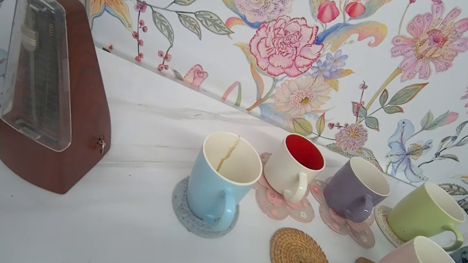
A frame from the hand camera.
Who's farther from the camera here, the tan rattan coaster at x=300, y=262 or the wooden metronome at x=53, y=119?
The more distant is the tan rattan coaster.
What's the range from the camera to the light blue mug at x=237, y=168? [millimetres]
Depth: 358 millimetres.
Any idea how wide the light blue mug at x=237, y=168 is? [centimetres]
I'd put it at 7.1 centimetres.
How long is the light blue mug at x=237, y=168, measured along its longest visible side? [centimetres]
Around 12.1 centimetres, longest side.
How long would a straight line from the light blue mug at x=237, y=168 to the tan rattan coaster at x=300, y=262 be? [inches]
It's about 6.6 inches.
